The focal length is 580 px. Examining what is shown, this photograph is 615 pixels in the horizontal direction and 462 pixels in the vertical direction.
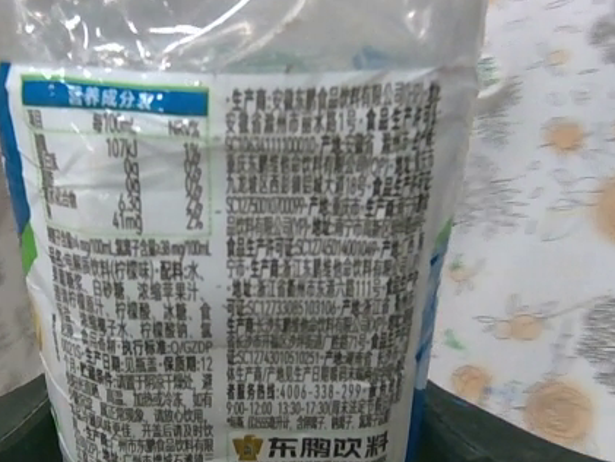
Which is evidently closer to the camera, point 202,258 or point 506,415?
point 202,258

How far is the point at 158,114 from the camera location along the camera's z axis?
0.202 ft

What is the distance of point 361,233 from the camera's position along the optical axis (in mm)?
69

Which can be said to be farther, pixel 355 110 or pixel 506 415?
pixel 506 415

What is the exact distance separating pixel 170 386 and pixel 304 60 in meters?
0.043

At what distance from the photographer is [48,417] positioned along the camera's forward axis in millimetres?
85

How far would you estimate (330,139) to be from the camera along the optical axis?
0.065 meters

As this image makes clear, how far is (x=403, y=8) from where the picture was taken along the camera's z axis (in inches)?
2.56

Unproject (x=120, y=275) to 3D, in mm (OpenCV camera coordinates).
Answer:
(-23, 5, 67)

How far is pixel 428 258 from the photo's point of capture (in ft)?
0.242

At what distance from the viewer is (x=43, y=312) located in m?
0.073

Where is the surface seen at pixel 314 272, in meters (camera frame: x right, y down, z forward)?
(0.001, 0.005, 0.069)

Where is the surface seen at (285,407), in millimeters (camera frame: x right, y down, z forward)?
(-3, 23, 74)

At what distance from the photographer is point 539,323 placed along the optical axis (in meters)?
0.289

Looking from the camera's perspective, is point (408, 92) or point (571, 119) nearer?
point (408, 92)

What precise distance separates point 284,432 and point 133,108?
0.045 metres

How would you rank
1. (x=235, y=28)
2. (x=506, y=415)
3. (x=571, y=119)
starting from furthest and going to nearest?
(x=571, y=119), (x=506, y=415), (x=235, y=28)

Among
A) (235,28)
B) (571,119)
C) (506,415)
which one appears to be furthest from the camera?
(571,119)

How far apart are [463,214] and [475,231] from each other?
1.2 centimetres

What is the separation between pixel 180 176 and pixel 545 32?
332 mm

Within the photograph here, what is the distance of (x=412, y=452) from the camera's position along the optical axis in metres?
0.088

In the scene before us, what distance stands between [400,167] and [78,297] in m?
0.042

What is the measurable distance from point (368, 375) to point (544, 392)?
23.4 centimetres
